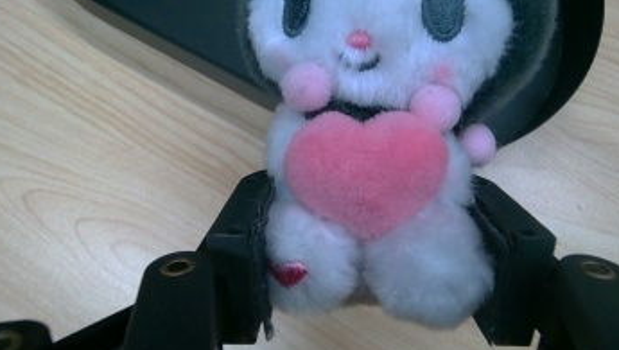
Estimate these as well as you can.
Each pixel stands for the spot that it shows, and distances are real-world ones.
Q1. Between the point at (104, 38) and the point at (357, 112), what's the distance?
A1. about 19.0 centimetres

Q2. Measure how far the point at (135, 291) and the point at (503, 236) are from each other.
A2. about 16.7 centimetres

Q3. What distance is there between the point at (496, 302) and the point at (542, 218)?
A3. about 13.3 centimetres

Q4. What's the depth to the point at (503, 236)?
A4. about 7.1 centimetres

